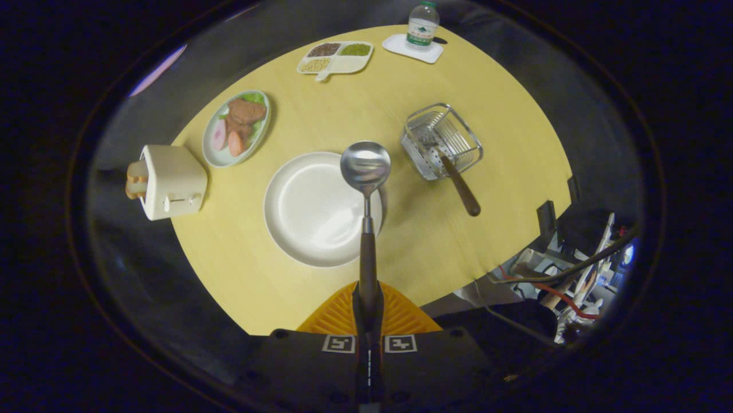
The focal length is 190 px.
measured distance the spot at (282, 170) to the yellow table at (424, 229) = 26.4 centimeters.
